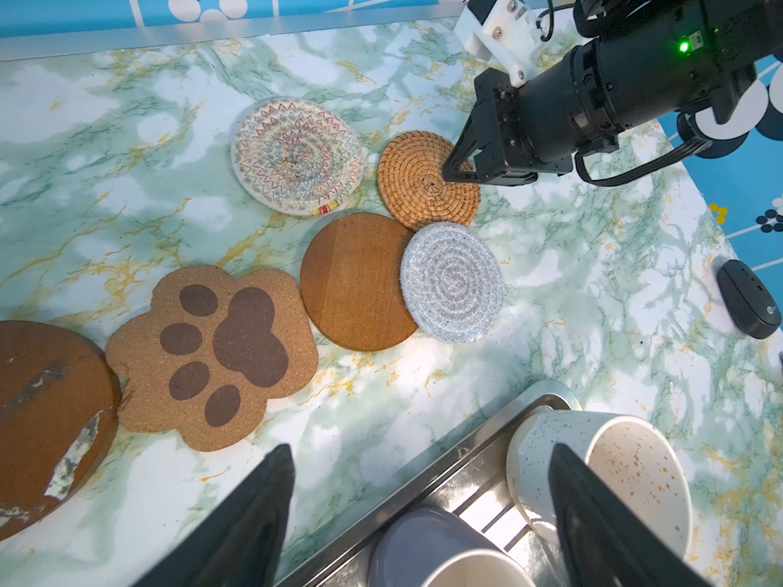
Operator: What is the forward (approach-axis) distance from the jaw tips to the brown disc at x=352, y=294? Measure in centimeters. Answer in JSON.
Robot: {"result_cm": 16.8}
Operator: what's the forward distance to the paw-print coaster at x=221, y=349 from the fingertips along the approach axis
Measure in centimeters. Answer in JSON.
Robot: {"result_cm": 12.0}
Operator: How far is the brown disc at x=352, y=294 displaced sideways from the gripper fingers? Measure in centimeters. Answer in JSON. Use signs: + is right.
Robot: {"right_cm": -5.0}
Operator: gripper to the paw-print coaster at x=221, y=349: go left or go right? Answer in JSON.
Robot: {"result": "left"}
